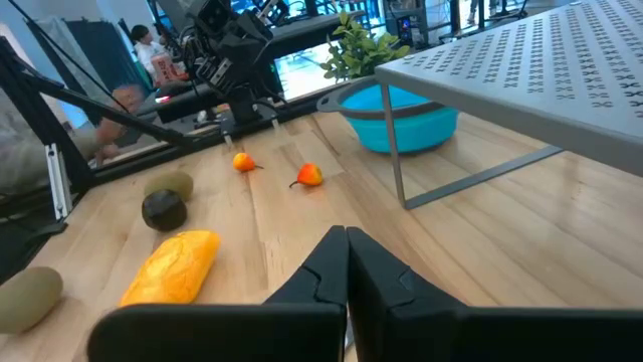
Suppose the elongated yellow-orange fruit seen at (173,273) is pushed on its right side, camera view. Does it slide toward the tiny pear-shaped orange fruit seen at (308,177)?
no
To increase the gap between the tiny pear-shaped orange fruit seen at (308,177) and the elongated yellow-orange fruit seen at (173,273) by moving only the tiny pear-shaped orange fruit seen at (308,177), do I sweep it left or right in the image?
right
